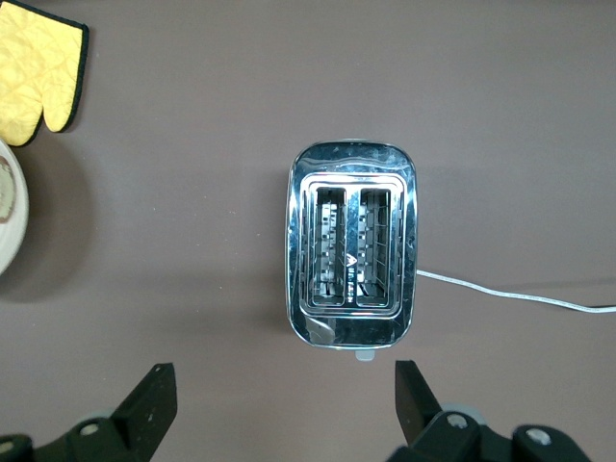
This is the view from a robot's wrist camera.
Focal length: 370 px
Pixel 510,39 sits 60 cm from the camera.
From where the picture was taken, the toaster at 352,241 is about 44 cm away.
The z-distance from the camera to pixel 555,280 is 61 cm.
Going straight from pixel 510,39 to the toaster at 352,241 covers 45 cm.
